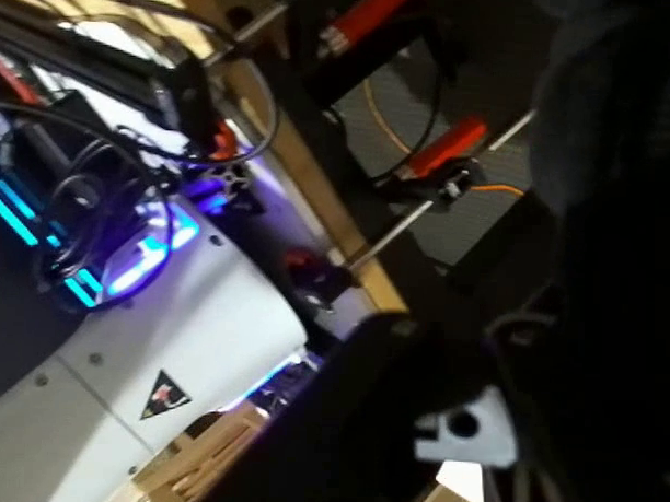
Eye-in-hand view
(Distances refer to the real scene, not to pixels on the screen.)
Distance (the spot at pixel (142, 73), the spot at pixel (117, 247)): 198 millimeters
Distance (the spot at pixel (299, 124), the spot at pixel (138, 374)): 220 millimeters
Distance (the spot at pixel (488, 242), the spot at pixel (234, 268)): 256 millimeters
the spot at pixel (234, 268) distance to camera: 637 millimeters
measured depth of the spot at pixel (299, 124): 545 millimeters
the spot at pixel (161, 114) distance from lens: 516 millimeters
